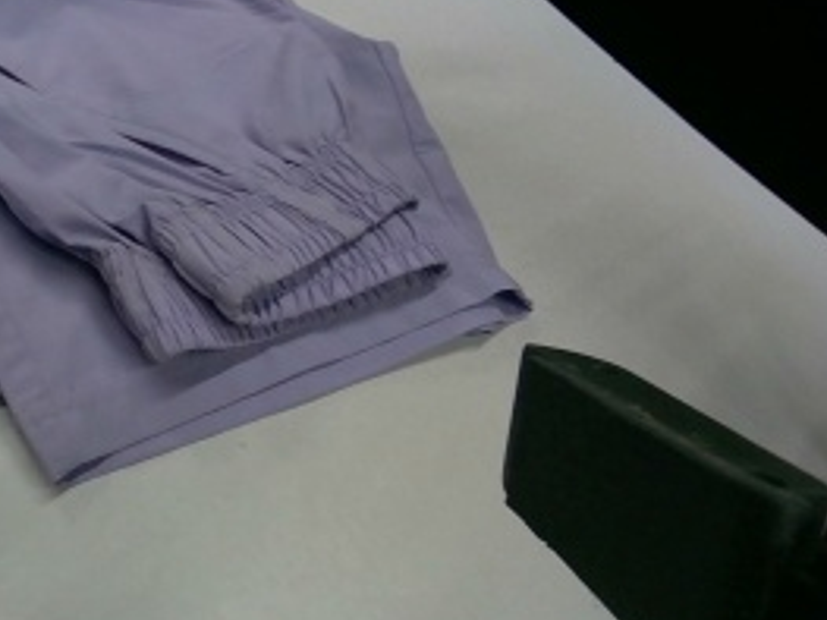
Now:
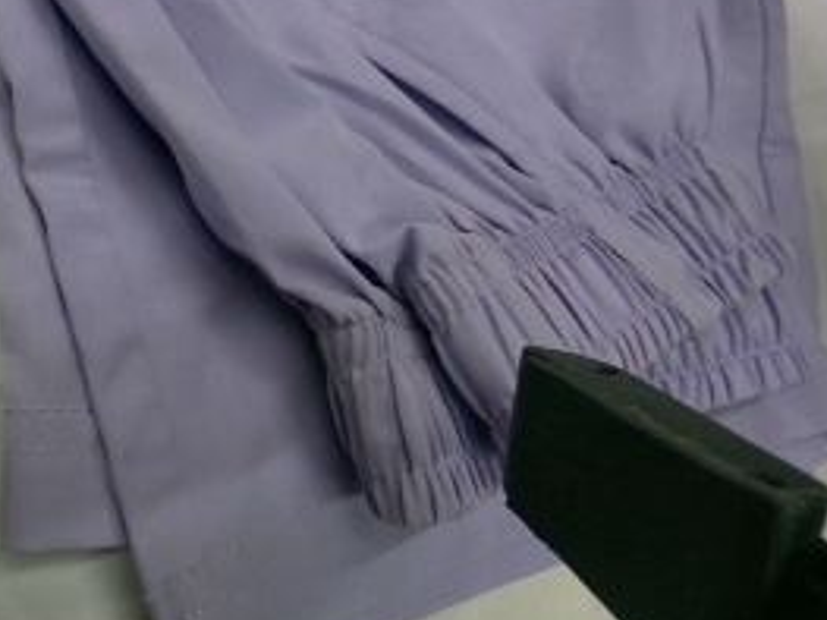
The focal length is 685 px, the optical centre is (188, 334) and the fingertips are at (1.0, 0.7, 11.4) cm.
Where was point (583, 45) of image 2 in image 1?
[260, 106]
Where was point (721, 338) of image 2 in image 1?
[374, 243]
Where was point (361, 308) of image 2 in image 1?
[115, 245]
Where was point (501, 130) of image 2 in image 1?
[206, 155]
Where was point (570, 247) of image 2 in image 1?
[260, 207]
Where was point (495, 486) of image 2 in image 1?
[227, 335]
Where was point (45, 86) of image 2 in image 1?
out of view
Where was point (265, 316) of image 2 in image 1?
[72, 272]
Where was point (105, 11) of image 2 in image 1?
out of view
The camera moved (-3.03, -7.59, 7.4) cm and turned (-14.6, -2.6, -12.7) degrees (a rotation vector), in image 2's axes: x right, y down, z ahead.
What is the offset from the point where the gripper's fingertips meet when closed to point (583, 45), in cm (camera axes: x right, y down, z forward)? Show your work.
Same point in image 1: (260, 106)
Lens distortion: small
Corrected for the turn = (260, 106) rotated by (14.6, 2.6, 12.7) degrees = (379, -83)
Shift in x = 379 - 583 = -204 px
Pixels from centre = 379 - 188 = 191 px
Depth = (focal length · move right - pixels from centre · move ahead) / shift = (685 · (-3.03) - 191 · 7.4) / (-204) = (-2075.55 - 1413.4) / (-204) = -3488.95 / (-204) = 17.1 cm
Right of the camera ≈ 10.0 cm
Down from the camera ≈ -7.3 cm
Offset = (right, down, depth) - fingertips = (10.0, -7.3, 17.1) - (1.0, 0.7, 11.4) = (9.0, -8.0, 5.7) cm
Between the fingers? no
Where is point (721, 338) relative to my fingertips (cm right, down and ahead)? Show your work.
Same point in image 1: (374, 243)
Lens distortion: small
Corrected for the turn = (374, 243) rotated by (14.6, 2.6, 12.7) degrees = (457, 106)
Shift in x = 457 - 721 = -264 px
Pixels from centre = 457 - 188 = 269 px
Depth = (focal length · move right - pixels from centre · move ahead) / shift = (685 · (-3.03) - 269 · 7.4) / (-264) = (-2075.55 - 1990.6) / (-264) = -4066.15 / (-264) = 15.4 cm
Right of the camera = (x - centre x) · depth / focal length = (721 - 188) · 15.4 / 685 = 12.0 cm
Down from the camera = (y - centre y) · depth / focal length = (338 - 334) · 15.4 / 685 = 0.1 cm
Offset = (right, down, depth) - fingertips = (12.0, 0.1, 15.4) - (1.0, 0.7, 11.4) = (11.0, -0.6, 4.0) cm
Between the fingers? no
